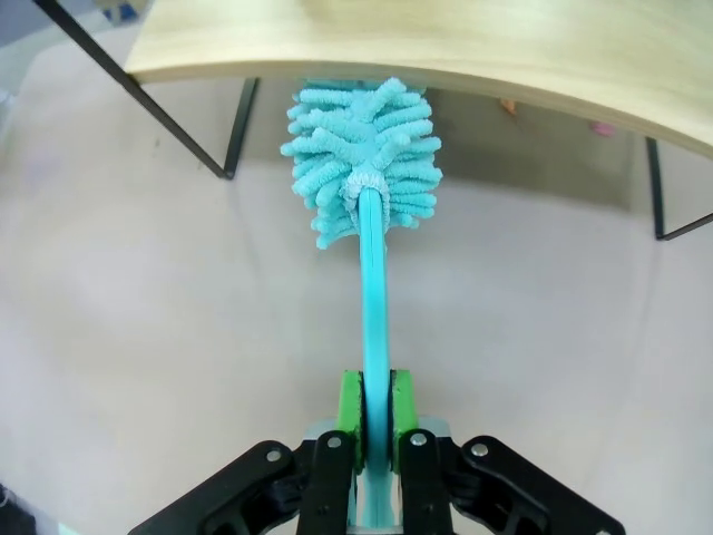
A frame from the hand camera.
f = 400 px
The depth gap between the fluffy teal duster at x=362, y=180 and the farther pixel x=276, y=175 is 17.4 centimeters.
From the look of it, pixel x=644, y=237 is 29.7 centimeters from the camera.
For pixel x=231, y=506 versus pixel x=341, y=32, closer to the camera is pixel x=231, y=506.
Pixel x=101, y=495 appears at a camera distance of 30.8 centimeters.
Depth comparison of pixel x=245, y=19 and pixel x=427, y=439: the farther is pixel x=245, y=19.
In the real scene, pixel x=231, y=506 and the fluffy teal duster at x=362, y=180 are separated by 12.6 centimeters, point to point.
Measured point to point, pixel x=341, y=32 and pixel x=245, y=19 are 5.4 centimeters apart.
